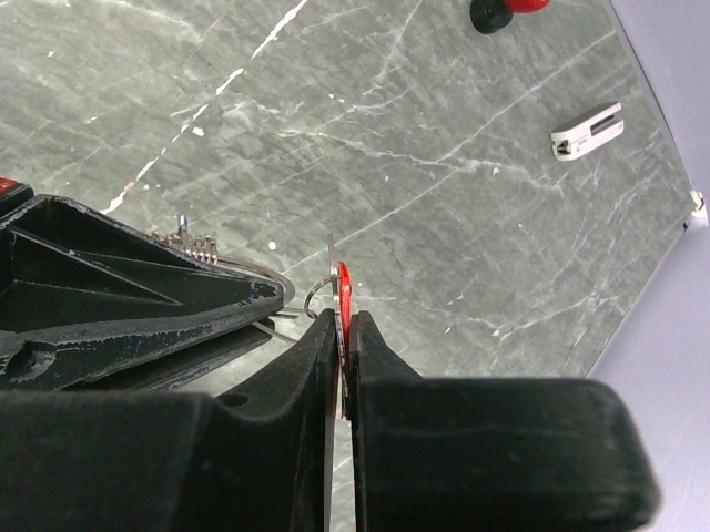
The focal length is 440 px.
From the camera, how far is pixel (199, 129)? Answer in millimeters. 350
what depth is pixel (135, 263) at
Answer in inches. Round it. 6
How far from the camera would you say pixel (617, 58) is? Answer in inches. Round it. 22
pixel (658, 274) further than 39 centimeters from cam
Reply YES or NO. YES
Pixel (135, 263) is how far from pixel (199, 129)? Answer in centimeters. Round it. 24
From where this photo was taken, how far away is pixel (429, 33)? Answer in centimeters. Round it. 43
